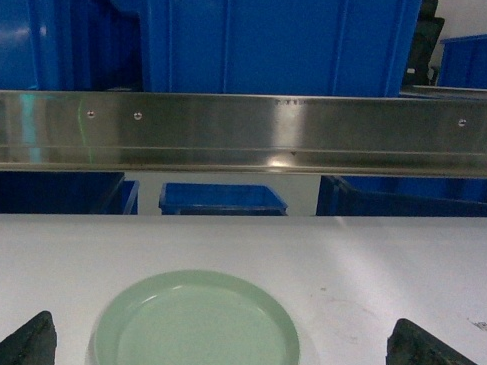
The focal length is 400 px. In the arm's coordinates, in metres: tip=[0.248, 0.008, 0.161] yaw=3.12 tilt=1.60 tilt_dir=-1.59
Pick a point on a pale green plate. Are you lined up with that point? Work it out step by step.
Pale green plate: pixel (199, 342)
Going straight down, the gripper lands: below the image
Offset right in the image: about 0.006 m
Offset up in the image: about 0.206 m
Image right, in the arm's axes = (cos(yaw), sin(yaw)) = (cos(3.12), sin(3.12)) = (-1.000, 0.022)
Image up, in the arm's axes = (-sin(yaw), cos(yaw)) = (-0.022, -1.000)
Move = offset right * image right + offset up * image up = 0.006 * (-1.000, 0.022) + 0.206 * (-0.022, -1.000) = (-0.011, -0.206) m
Goal = tip + move = (0.248, 0.008) + (-0.011, -0.206) = (0.237, -0.198) m
Distance to move = sqrt((-0.011)^2 + (-0.206)^2) = 0.206 m
Lined up (within 0.02 m)? 0.206 >= 0.02, so no
